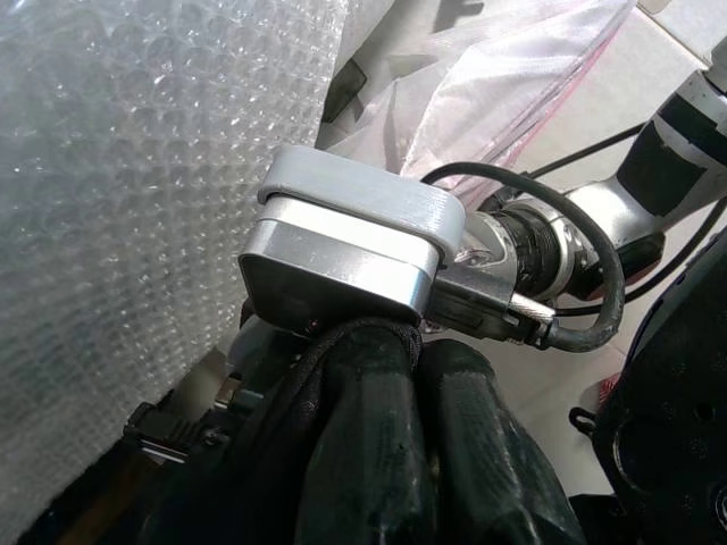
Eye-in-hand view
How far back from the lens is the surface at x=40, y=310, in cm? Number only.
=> 13.3
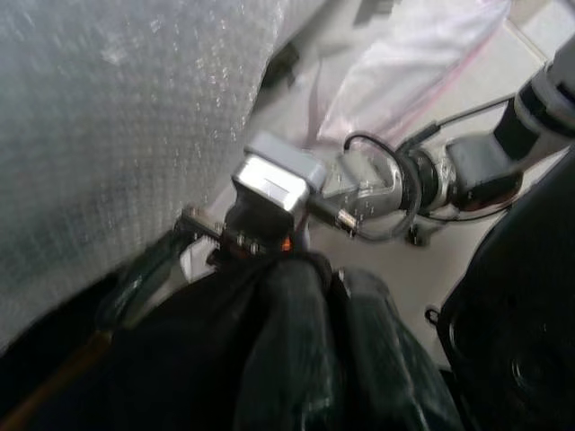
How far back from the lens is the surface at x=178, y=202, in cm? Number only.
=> 24.9
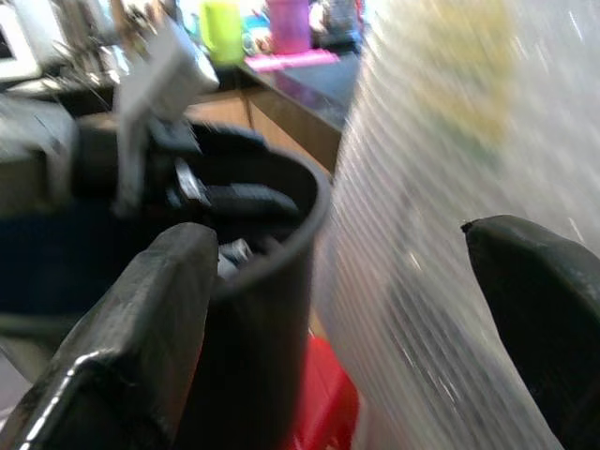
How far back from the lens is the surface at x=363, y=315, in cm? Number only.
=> 24.4
